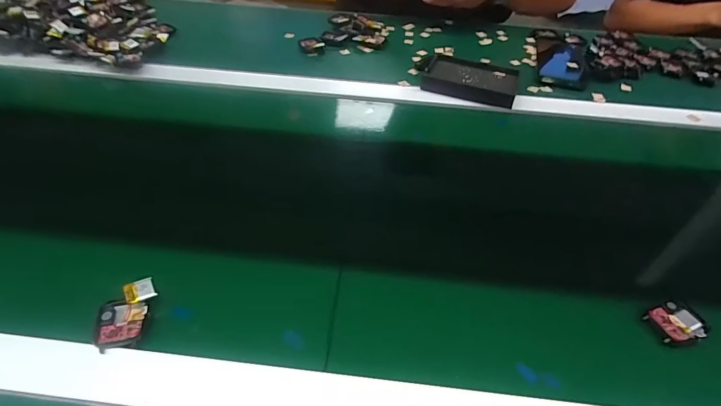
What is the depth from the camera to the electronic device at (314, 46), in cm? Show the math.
Edges: (299, 47), (326, 45)
Actual span across the line of sight ≈ 4.6 cm
Span in pixels = √((326 - 299)² + (47 - 45)²) = 27 px
Focal length ≈ 400 px
Depth = focal length × actual span / span in pixels = 400 × 4.6 / 27 = 68.1 cm
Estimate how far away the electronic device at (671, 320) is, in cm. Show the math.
Edges: (640, 316), (708, 336)
Actual span across the line of sight ≈ 6.0 cm
Span in pixels = √((708 - 640)² + (336 - 316)²) = 71 px
Depth = focal length × actual span / span in pixels = 400 × 6.0 / 71 = 33.8 cm
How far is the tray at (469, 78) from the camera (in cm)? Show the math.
Edges: (420, 64), (518, 84)
Actual span across the line of sight ≈ 15.5 cm
Span in pixels = √((518 - 420)² + (84 - 64)²) = 100 px
Depth = focal length × actual span / span in pixels = 400 × 15.5 / 100 = 62.0 cm
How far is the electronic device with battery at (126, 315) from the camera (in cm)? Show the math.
Edges: (133, 281), (104, 353)
Actual span across the line of sight ≈ 6.3 cm
Span in pixels = √((133 - 104)² + (353 - 281)²) = 78 px
Depth = focal length × actual span / span in pixels = 400 × 6.3 / 78 = 32.3 cm
